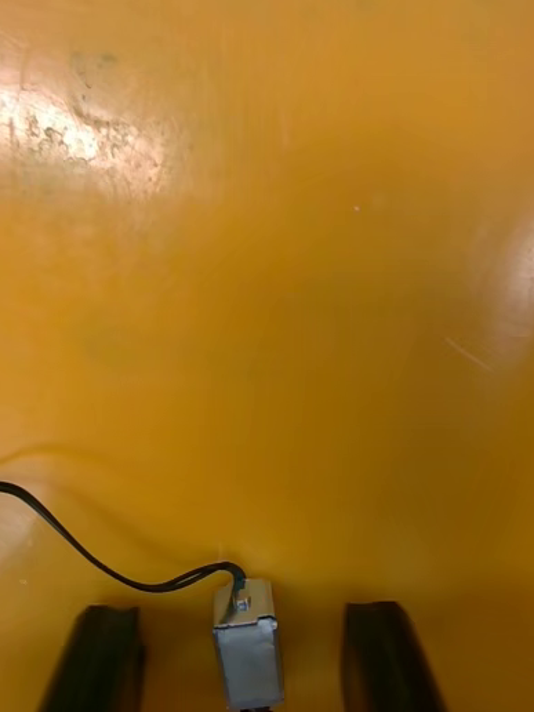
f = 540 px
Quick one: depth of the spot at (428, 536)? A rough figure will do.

About 4 in

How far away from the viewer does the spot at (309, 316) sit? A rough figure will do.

About 4 in

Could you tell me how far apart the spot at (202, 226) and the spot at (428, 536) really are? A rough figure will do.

About 3 in

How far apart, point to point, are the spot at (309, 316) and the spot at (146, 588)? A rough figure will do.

About 2 in

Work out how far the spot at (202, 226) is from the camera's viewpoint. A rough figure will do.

About 3 in

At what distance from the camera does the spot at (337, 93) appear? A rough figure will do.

About 3 in

